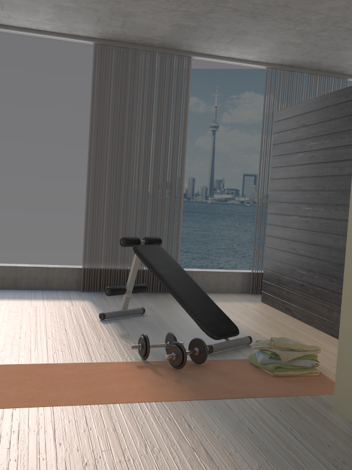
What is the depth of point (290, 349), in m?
3.62
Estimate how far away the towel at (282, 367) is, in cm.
367.1
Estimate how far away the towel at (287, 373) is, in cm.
367.0
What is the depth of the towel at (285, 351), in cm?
370.5
